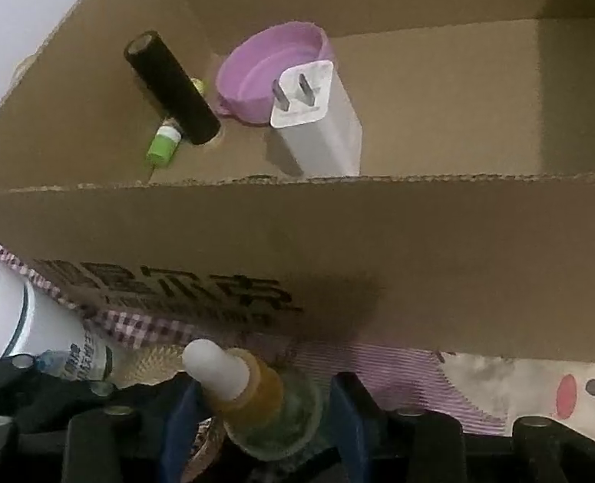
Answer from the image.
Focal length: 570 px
Estimate how far from the lens the small green-capped tube at (164, 145) is. (Unit: cm) Round it. Spell it out.
thirty-four centimetres
Which is the more faraway one, the black cylinder at (172, 87) or the open cardboard box at (424, 256)?
the black cylinder
Estimate the distance from the camera to pixel (81, 47). (Unit: cm) Round it. Spell it out.
twenty-nine centimetres
Which is nearer to us in this shot, the white plug adapter at (316, 118) or the small green dropper bottle at (270, 405)?
the small green dropper bottle
